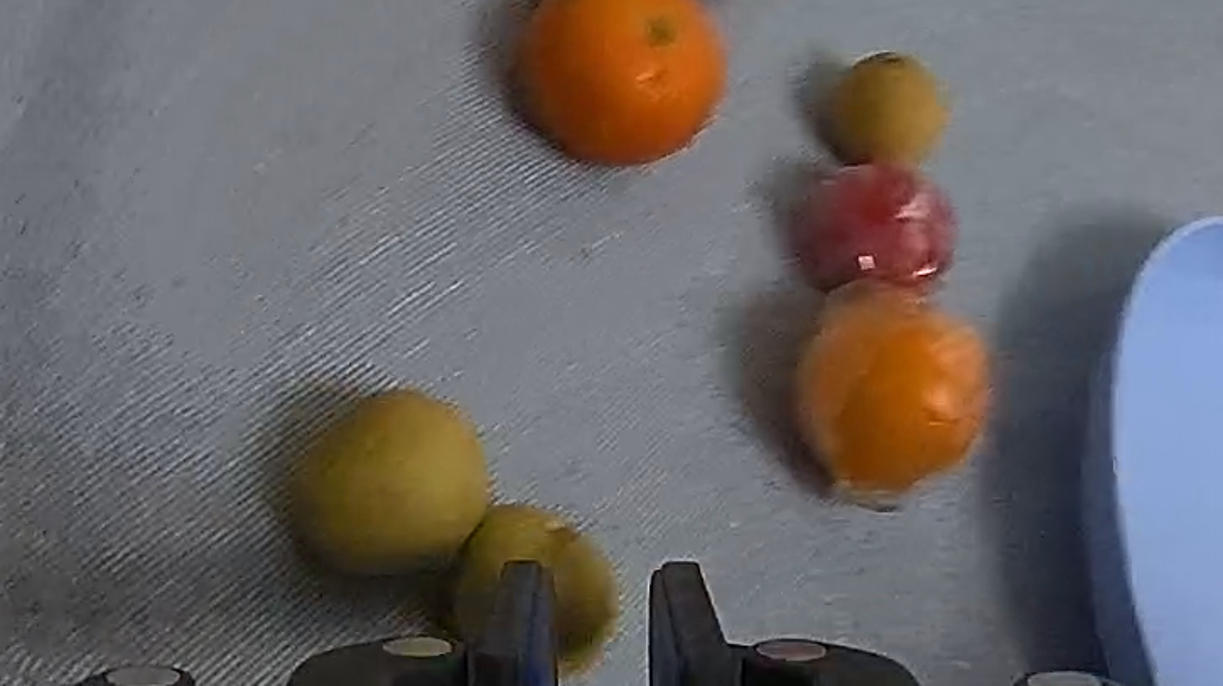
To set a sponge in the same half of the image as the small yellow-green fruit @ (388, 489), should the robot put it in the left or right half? left
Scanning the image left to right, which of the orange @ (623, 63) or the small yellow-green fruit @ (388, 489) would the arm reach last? the orange
